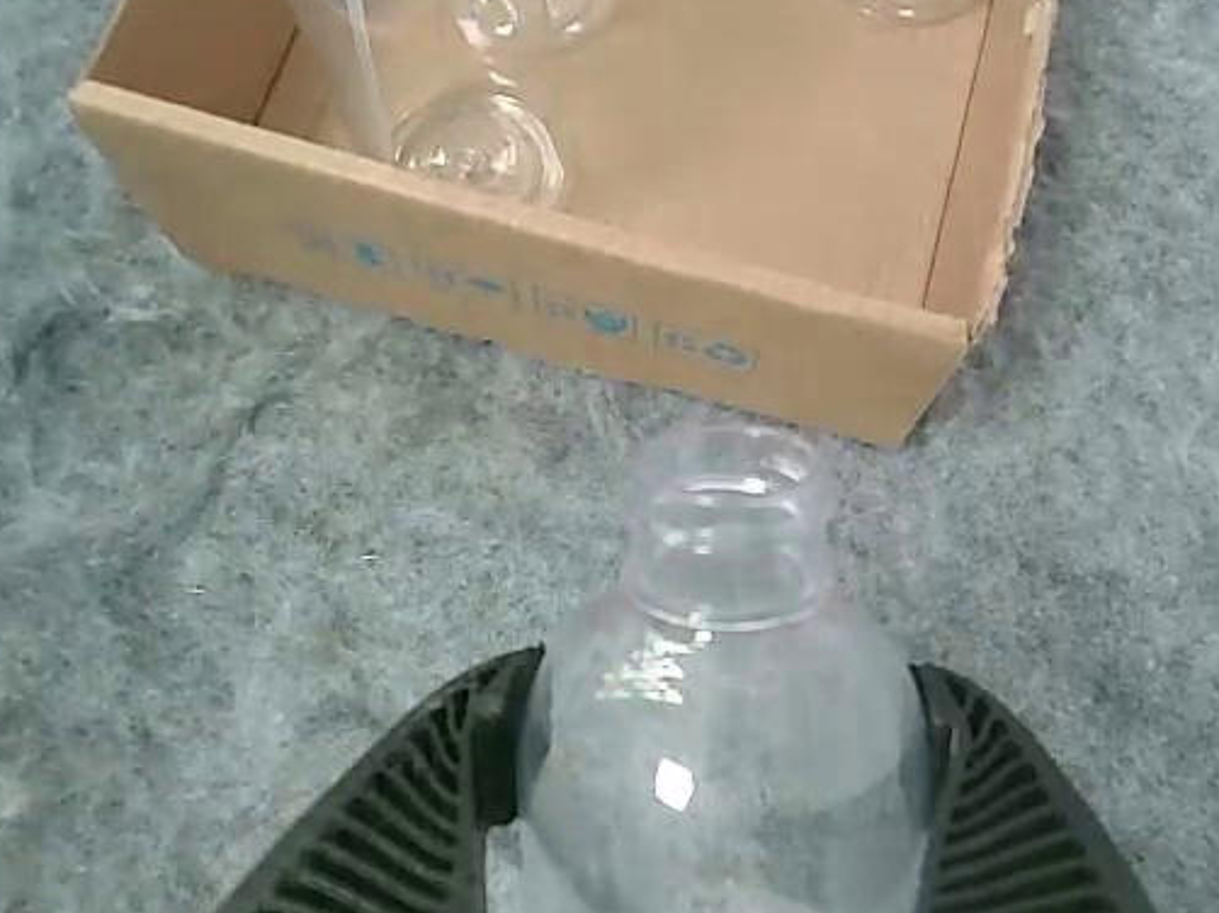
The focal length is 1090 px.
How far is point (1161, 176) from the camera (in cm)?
24.1
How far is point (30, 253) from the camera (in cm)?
22.9
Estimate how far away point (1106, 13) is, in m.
0.253
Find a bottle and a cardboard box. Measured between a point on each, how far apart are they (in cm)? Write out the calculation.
Bottle: at (727, 751), depth: about 12.3 cm
Cardboard box: at (780, 236), depth: about 23.5 cm
Offset across the image: about 8.7 cm
Depth offset = 23.5 - 12.3 = 11.2 cm
Distance = sqrt(offset across the image^2 + depth offset^2) = sqrt(8.7^2 + 11.2^2) = 14.2 cm
